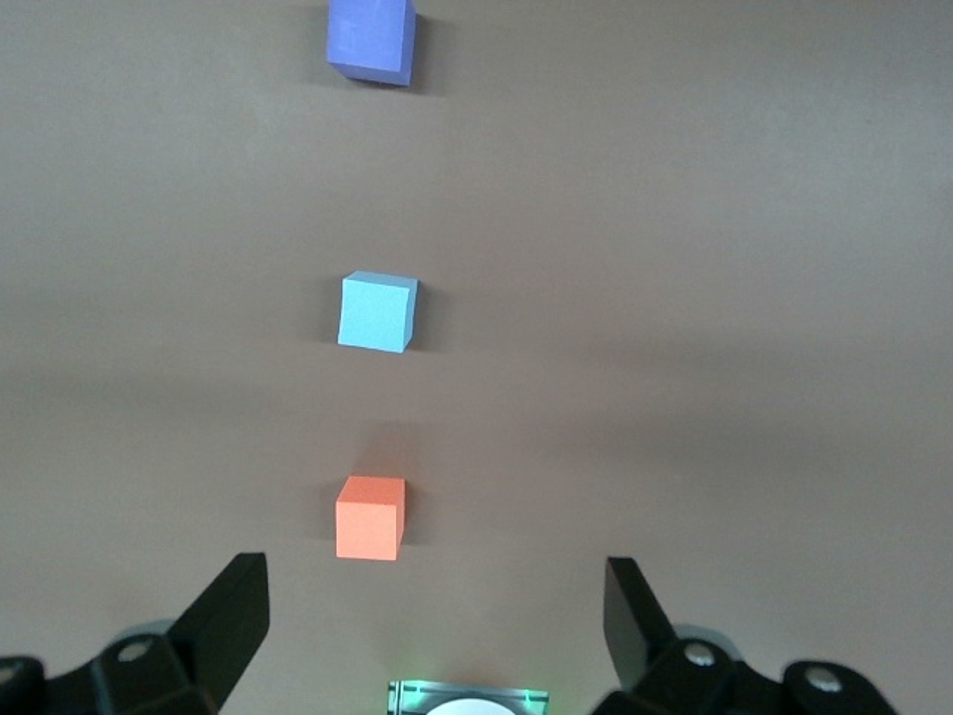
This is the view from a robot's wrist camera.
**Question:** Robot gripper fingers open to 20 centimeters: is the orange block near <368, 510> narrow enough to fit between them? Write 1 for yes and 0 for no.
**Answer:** 1

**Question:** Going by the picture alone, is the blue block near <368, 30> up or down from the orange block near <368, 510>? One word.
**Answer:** up

